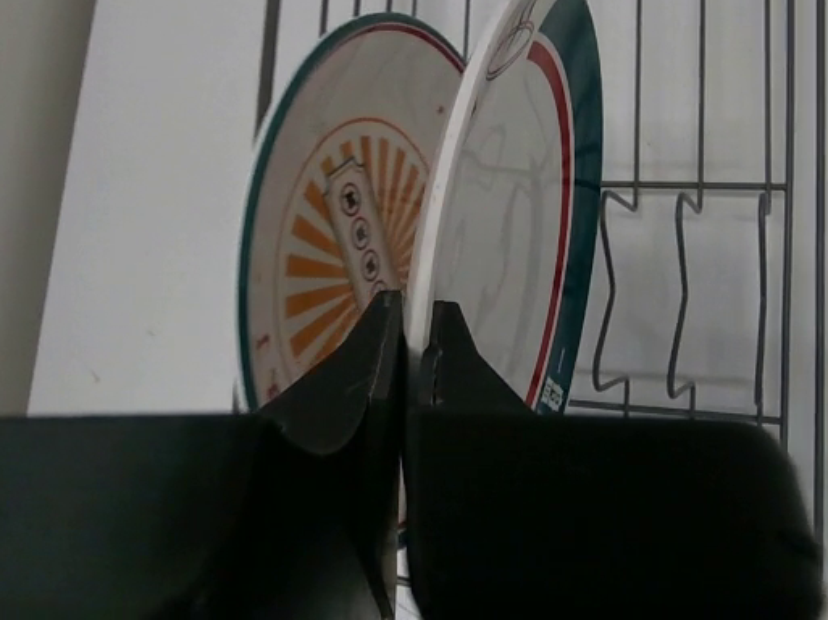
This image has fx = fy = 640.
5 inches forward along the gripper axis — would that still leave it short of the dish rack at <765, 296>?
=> No
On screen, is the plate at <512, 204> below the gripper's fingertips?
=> No.
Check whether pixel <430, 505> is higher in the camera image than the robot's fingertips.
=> No.
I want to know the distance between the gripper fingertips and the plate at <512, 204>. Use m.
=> Approximately 0.06 meters.
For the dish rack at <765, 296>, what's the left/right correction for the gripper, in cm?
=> From here, 17 centimeters to the right.
